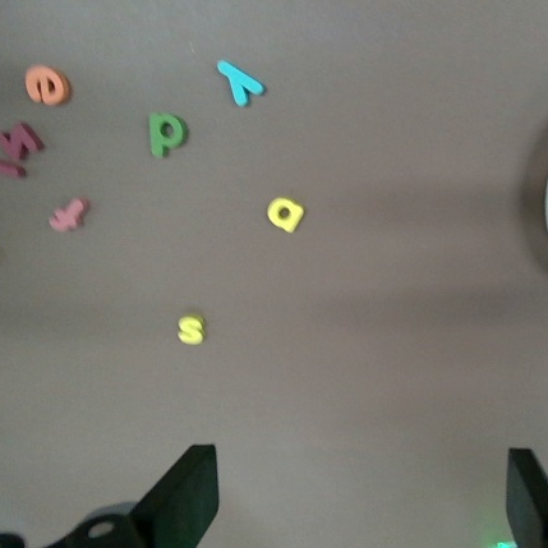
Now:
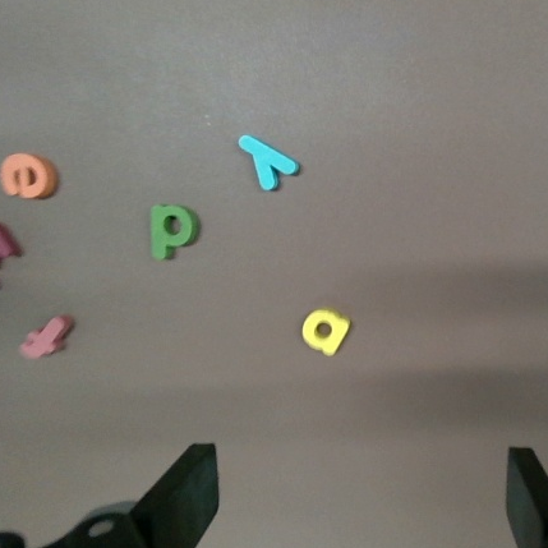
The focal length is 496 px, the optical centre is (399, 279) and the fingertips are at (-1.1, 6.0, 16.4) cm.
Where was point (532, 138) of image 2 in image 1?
[438, 73]
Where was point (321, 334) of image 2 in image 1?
[282, 216]
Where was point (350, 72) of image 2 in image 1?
[303, 13]
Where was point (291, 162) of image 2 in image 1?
[258, 85]
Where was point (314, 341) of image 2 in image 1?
[277, 221]
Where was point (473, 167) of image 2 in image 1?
[395, 94]
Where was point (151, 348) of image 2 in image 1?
[152, 225]
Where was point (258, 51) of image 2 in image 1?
out of view
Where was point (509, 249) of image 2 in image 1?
[420, 159]
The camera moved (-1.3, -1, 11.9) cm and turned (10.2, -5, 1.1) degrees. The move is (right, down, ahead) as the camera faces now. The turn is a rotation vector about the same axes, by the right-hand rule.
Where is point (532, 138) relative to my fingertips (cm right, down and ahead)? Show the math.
Same point in image 1: (438, 73)
Lens distortion: small
Corrected for the turn = (438, 73) rotated by (-10.2, 5, -1.1) degrees = (476, 168)
Parallax in x = 476 - 532 = -56 px
Pixels from centre = 476 - 399 = 77 px
Depth = (focal length × move right - pixels from centre × move ahead) / parallax = (496 × (-1.3) - 77 × 11.9) / (-56) = (-644.8 - 916.3) / (-56) = -1561.1 / (-56) = 27.9 cm
Right of the camera = (x - centre x) × depth / focal length = (532 - 399) × 27.9 / 496 = 7.5 cm
Down from the camera = (y - centre y) × depth / focal length = (138 - 279) × 27.9 / 496 = -7.9 cm
Offset = (right, down, depth) - fingertips = (7.5, -7.9, 27.9) - (-1.1, 6.0, 16.4) = (8.6, -13.9, 11.5) cm
Between the fingers? no
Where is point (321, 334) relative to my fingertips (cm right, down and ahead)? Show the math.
Same point in image 1: (282, 216)
Lens distortion: small
Corrected for the turn = (282, 216) rotated by (-10.2, 5, -1.1) degrees = (327, 307)
Parallax in y = 307 - 334 = -27 px
Pixels from centre = 307 - 279 = 28 px
Depth = (focal length × move down - pixels from centre × move ahead) / parallax = (496 × (-1) - 28 × 11.9) / (-27) = (-496 - 333.2) / (-27) = -829.2 / (-27) = 30.7 cm
Right of the camera = (x - centre x) × depth / focal length = (321 - 399) × 30.7 / 496 = -4.8 cm
Down from the camera = (y - centre y) × depth / focal length = (334 - 279) × 30.7 / 496 = 3.4 cm
Offset = (right, down, depth) - fingertips = (-4.8, 3.4, 30.7) - (-1.1, 6.0, 16.4) = (-3.7, -2.6, 14.3) cm
Between the fingers? no
